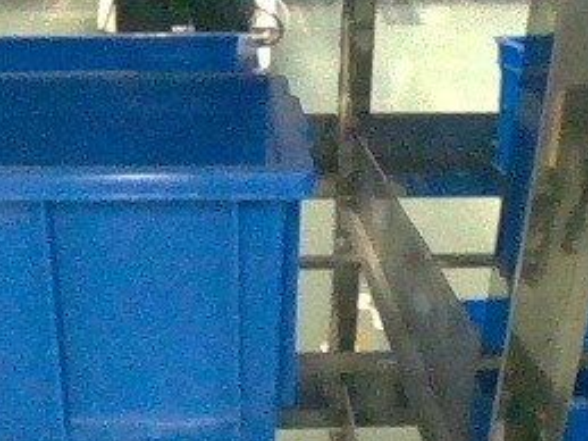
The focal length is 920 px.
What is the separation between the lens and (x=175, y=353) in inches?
19.87

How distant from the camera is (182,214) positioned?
47.4 centimetres

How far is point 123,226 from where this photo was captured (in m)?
0.478

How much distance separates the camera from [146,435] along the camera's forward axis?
52.1 centimetres

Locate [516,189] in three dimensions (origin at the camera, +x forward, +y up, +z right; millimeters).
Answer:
(420, 14, 101)

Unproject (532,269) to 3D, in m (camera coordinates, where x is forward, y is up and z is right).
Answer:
(0.405, -0.022, 0.105)

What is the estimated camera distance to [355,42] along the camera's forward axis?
1.089 metres

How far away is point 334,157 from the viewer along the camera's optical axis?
3.863 feet

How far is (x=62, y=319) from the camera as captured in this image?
500 millimetres

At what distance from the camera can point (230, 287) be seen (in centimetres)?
48.9

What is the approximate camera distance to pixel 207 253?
0.482m
